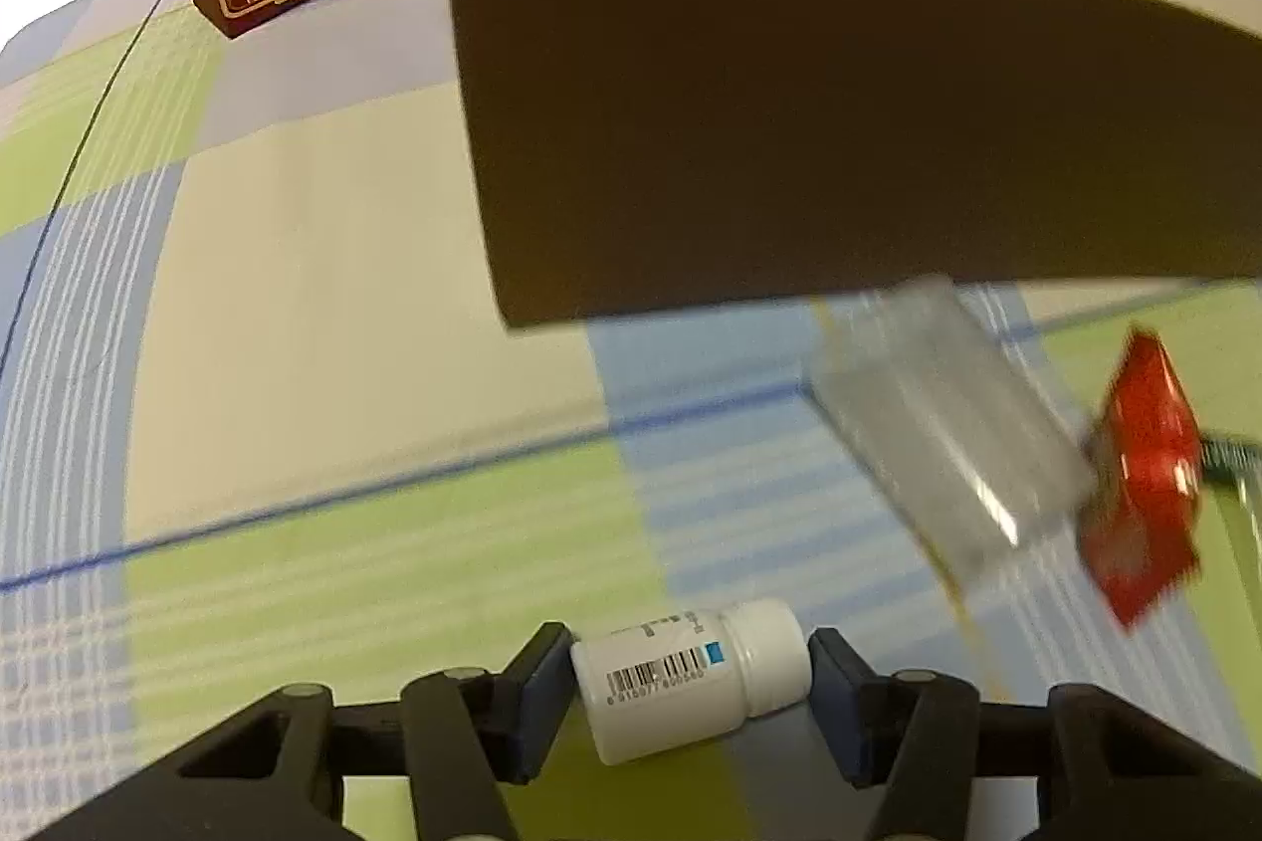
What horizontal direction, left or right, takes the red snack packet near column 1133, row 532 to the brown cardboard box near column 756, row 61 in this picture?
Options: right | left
left

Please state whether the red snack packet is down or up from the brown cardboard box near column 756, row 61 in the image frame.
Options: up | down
down

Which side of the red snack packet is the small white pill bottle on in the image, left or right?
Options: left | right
left

